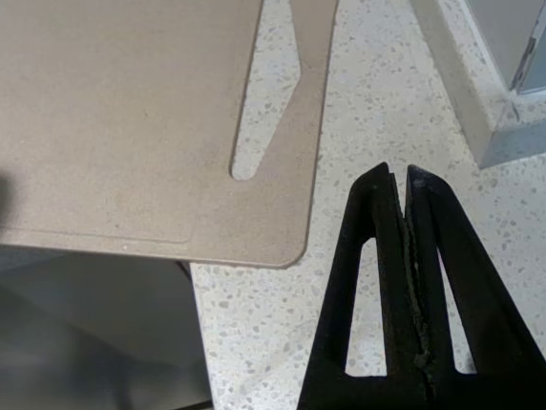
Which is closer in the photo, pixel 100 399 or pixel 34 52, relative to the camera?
pixel 34 52

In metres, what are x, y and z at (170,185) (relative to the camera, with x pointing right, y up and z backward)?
(-0.070, 0.013, -0.432)

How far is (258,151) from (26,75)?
18.2 cm

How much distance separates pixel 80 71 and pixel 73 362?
1.185 ft

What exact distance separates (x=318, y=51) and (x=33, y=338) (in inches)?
14.97

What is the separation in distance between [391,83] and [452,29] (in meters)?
0.062

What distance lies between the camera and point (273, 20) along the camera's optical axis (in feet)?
1.588

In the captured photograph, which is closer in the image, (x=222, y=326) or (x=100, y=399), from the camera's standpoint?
(x=222, y=326)

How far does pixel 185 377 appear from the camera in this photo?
88.4cm

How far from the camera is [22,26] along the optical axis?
48.9 centimetres

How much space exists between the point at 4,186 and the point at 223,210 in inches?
5.92

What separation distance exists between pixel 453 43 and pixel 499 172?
0.099m

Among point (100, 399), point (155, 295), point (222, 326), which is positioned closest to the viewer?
point (222, 326)

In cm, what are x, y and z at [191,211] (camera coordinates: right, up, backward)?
(-5.4, -0.4, -42.4)

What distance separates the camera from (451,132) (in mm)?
443

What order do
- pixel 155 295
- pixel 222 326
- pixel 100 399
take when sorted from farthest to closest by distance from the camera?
1. pixel 100 399
2. pixel 155 295
3. pixel 222 326

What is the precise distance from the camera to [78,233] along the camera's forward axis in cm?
42.1

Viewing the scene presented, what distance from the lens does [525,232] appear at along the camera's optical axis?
1.358 ft

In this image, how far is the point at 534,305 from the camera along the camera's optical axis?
1.289 feet

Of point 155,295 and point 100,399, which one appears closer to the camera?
point 155,295

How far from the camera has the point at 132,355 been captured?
71.9 centimetres

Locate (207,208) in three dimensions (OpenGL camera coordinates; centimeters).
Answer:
(-4.4, -0.2, -42.4)

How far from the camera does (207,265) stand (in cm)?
41.0
